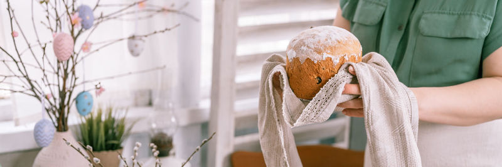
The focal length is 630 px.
Query: I need the actual distance from the pocket flap at 455,24 to the willow branch at 128,37, not the on-screen one. (in metres) Tell me briefly.
Result: ~0.672 m
Query: How far is the freshly baked cake at 319,58 located from the shirt chest pocket at 448,47? (in metres) Tell me briefly.
Result: Roughly 0.282 m in a straight line.
Query: Tell me which of the shirt chest pocket at 448,47 and the willow branch at 128,37 sits nearer to the lens. Answer in a sentence.
Result: That would be the shirt chest pocket.
Query: I'm trying to figure out if the point at 496,129 or the freshly baked cake is closer to the camera. Which? Answer in a sentence.
Result: The freshly baked cake is in front.
